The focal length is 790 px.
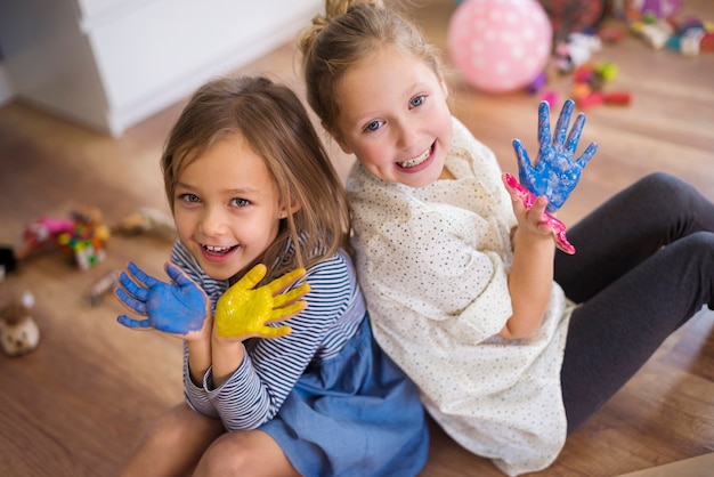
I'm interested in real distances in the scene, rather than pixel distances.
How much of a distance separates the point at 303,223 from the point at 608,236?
1.82 ft

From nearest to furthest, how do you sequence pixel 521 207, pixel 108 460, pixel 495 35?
pixel 521 207 → pixel 108 460 → pixel 495 35

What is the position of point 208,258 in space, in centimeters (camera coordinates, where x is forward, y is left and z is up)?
(108, 20, -3)

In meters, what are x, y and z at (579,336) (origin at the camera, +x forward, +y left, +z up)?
(1.22, -0.34, -0.15)

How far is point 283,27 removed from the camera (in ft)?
9.02

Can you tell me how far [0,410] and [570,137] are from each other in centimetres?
119

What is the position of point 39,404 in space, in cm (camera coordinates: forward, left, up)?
(156, 62, -33)

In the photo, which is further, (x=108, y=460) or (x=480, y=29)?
(x=480, y=29)

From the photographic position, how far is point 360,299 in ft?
3.99

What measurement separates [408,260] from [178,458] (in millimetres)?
457

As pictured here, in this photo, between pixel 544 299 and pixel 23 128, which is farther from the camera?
pixel 23 128

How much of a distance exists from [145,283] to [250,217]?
0.53 feet

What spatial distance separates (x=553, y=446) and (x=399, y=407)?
253mm

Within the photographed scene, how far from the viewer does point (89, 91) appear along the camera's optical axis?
7.69 ft

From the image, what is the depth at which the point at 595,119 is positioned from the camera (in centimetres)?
214

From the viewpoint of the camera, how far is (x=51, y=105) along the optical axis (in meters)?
2.52

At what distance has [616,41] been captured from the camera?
248cm

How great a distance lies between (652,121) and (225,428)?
1449 mm

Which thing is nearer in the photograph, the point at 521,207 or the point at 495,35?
the point at 521,207

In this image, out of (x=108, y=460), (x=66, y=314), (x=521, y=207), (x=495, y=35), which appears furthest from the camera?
(x=495, y=35)

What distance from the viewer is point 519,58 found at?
7.16 feet

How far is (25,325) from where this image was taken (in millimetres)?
1660

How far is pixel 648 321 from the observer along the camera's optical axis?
3.94 feet
